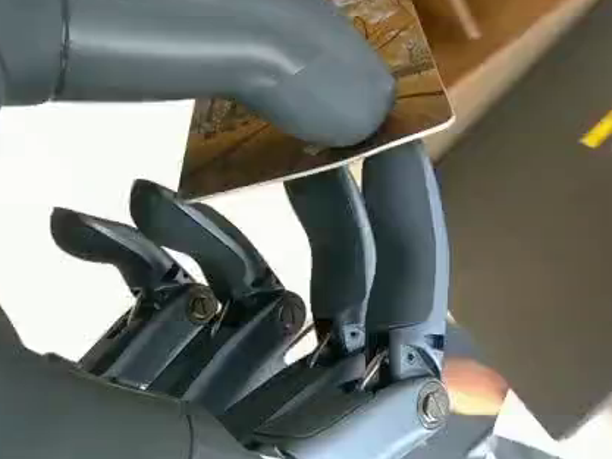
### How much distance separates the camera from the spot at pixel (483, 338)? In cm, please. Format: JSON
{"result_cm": 38.1}

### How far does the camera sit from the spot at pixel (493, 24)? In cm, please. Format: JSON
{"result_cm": 27.8}

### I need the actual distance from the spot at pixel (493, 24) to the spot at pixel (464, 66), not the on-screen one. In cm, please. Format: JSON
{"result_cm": 2.4}

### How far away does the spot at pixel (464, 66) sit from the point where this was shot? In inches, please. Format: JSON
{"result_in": 10.9}

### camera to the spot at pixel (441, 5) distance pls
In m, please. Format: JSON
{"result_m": 0.289}

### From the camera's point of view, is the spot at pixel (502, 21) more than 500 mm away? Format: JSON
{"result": false}

